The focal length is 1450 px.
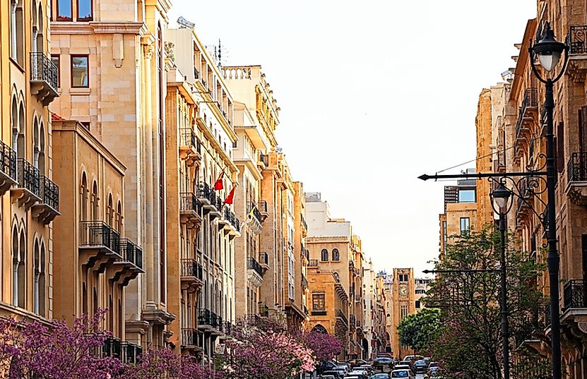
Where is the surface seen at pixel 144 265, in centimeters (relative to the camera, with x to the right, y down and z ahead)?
(-683, 349, 6650)

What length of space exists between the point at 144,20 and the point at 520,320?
2279 centimetres

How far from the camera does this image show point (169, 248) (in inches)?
3036

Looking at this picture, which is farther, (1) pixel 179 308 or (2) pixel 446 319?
(1) pixel 179 308

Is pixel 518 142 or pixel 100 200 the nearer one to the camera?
pixel 100 200

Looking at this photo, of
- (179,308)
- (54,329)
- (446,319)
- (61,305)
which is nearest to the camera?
(54,329)

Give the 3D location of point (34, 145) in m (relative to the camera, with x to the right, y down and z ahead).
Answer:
(-7.97, -1.35, 44.78)

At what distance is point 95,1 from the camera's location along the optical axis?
64.2m

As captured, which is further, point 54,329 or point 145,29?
point 145,29

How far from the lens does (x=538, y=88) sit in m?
59.6

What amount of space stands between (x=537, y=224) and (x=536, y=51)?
137 ft

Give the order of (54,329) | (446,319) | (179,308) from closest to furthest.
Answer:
(54,329), (446,319), (179,308)

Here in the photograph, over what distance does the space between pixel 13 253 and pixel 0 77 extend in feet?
16.8

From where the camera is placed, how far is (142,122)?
216 feet

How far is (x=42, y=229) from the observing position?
45.8 m

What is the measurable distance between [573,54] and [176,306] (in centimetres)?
3506

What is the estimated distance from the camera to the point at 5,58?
134 ft

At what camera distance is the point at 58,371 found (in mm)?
38016

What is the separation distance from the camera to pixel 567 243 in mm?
48924

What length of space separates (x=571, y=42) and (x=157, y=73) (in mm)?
27171

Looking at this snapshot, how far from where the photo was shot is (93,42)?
64.3 m

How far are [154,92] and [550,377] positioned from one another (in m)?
24.2

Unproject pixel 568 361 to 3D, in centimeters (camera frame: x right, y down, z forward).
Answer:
(985, 616, 5174)
